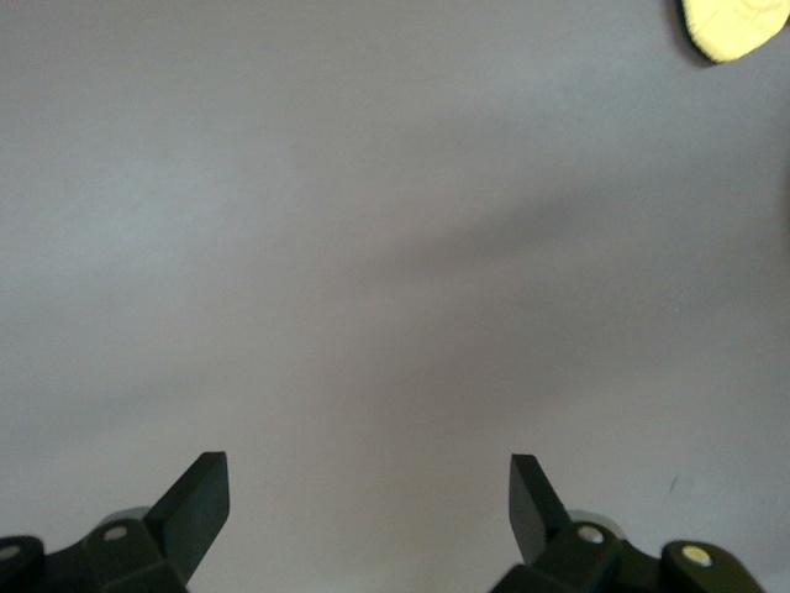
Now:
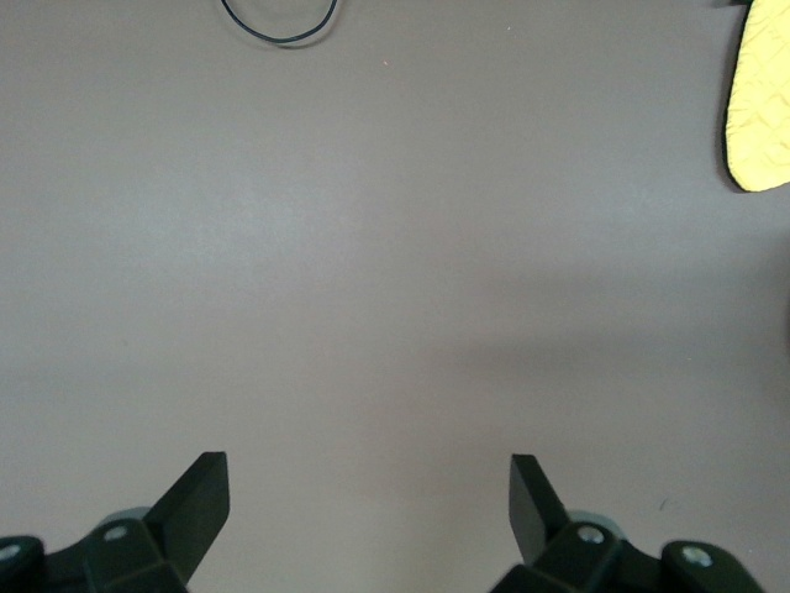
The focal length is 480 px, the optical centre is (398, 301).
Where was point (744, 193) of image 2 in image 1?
[717, 65]
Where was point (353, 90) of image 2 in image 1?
[93, 51]
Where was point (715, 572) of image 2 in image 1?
on the gripper
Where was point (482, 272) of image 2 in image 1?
[378, 275]
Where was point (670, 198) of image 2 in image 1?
[616, 99]
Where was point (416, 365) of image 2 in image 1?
[326, 418]
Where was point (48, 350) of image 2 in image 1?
out of view
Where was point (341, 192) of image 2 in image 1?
[136, 217]
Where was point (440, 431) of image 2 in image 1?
[383, 486]
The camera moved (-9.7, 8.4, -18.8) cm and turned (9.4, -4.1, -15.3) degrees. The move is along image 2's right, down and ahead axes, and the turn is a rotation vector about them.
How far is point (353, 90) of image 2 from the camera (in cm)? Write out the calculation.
Match in image 1: (93, 51)
Lens distortion: small
Corrected for the turn = (93, 51) rotated by (-9.4, 4.1, 15.3) degrees = (217, 92)
Disparity in x = 217 - 353 = -136 px
Pixels from centre = 217 - 398 = -181 px
Depth = (focal length * move right - pixels from centre * move ahead) / disparity = (480 * (-9.7) - (-181) * (-18.8)) / (-136) = (-4656 - 3402.8) / (-136) = -8058.8 / (-136) = 59.3 cm
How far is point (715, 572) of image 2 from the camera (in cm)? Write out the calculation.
Match in image 1: it moves with the camera, so can't triangulate
Depth by eye ~ 9.1 cm
